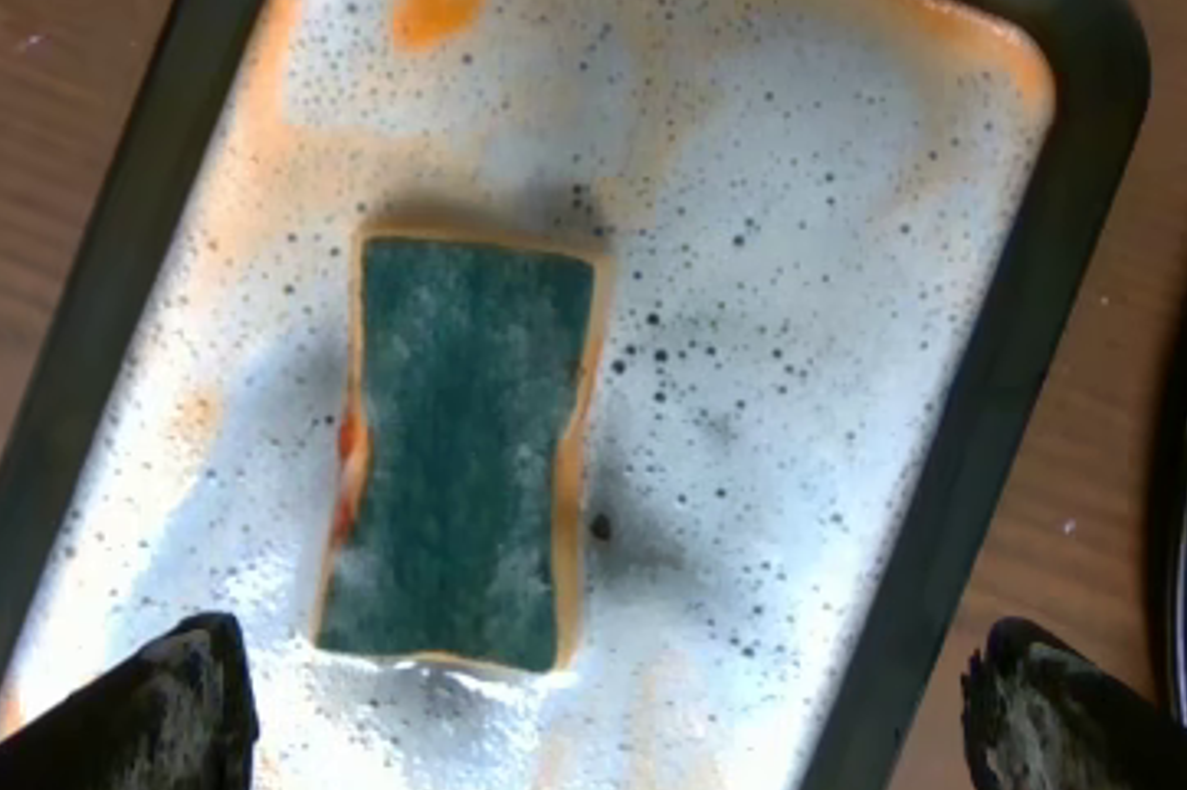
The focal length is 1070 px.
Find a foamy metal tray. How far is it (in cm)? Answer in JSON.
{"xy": [831, 227], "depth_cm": 24.7}
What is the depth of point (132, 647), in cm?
23.9
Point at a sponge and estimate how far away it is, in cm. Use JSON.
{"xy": [463, 444], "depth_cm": 21.9}
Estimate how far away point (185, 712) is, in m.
0.09
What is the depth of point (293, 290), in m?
0.24
